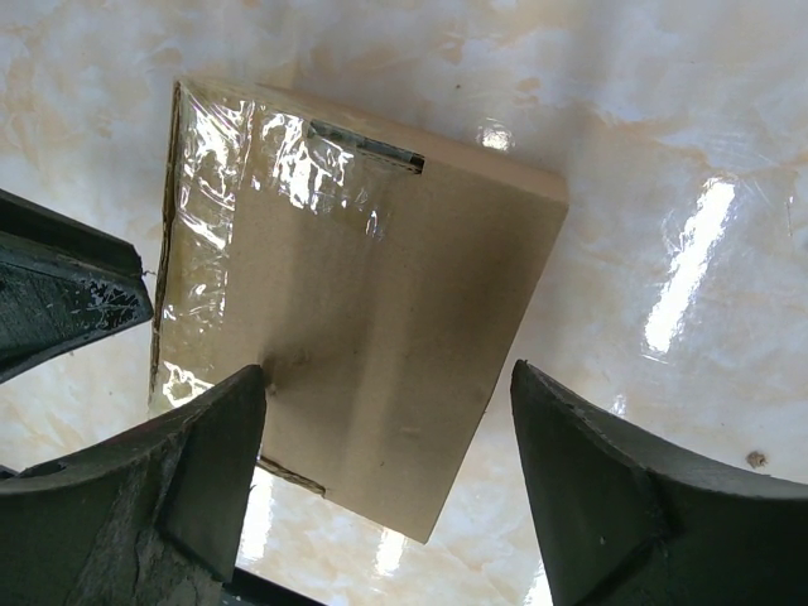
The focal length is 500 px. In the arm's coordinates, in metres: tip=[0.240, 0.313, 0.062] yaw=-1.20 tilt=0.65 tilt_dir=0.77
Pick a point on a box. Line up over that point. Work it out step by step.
Box: at (357, 253)
Spot straight below the gripper: (391, 374)
Gap right in the picture ≈ -0.004 m
Gap up in the picture ≈ 0.038 m
Picture right, in the arm's axes = (cos(yaw), sin(yaw)) = (cos(-1.20), sin(-1.20)) = (0.362, -0.932)
Picture up, in the arm's axes = (-sin(yaw), cos(yaw)) = (0.932, 0.362)
Move = gap right · picture right + gap up · picture up = -0.004 · (0.362, -0.932) + 0.038 · (0.932, 0.362) = (0.034, 0.017) m
Goal = tip + move = (0.240, 0.313) + (0.034, 0.017) = (0.274, 0.330) m
Distance to move = √(0.034² + 0.017²) = 0.038 m
Lined up to begin with (within 0.02 m)? 0.038 ≥ 0.02, so no
